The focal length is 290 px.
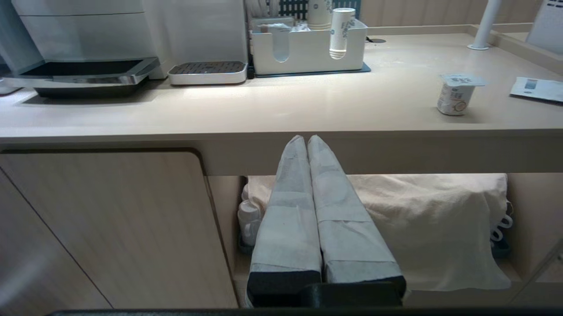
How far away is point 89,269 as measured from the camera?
778 millimetres

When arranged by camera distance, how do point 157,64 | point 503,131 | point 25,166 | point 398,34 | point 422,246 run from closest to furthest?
1. point 503,131
2. point 25,166
3. point 157,64
4. point 422,246
5. point 398,34

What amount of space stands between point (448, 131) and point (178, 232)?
595 mm

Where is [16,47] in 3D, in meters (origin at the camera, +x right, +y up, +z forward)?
(-0.637, 0.277, 0.695)

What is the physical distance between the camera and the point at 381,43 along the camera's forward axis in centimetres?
95.0

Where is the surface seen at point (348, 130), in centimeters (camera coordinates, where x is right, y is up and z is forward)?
(11.6, 5.4, 49.5)

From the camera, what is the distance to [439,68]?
73.6cm

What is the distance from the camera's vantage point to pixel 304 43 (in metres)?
0.686

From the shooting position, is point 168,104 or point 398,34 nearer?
point 168,104

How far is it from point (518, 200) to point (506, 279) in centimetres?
21.8

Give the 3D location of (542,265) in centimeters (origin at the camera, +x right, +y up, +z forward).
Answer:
(67.7, -26.7, 73.3)

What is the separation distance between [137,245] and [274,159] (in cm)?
43.1

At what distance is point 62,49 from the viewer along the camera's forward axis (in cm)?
68.2

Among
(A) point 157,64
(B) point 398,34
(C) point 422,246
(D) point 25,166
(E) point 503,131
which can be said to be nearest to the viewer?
(E) point 503,131

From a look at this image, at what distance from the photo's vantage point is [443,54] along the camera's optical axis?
2.725 ft

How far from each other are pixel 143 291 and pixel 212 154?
1.871ft

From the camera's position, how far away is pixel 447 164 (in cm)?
53.3

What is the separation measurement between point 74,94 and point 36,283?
59.5cm

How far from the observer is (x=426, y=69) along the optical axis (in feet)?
2.407

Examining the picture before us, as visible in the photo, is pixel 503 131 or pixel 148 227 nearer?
pixel 503 131

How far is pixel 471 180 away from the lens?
78.3 centimetres

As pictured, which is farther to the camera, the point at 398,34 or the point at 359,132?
the point at 398,34

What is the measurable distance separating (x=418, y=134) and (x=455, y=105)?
0.318 ft
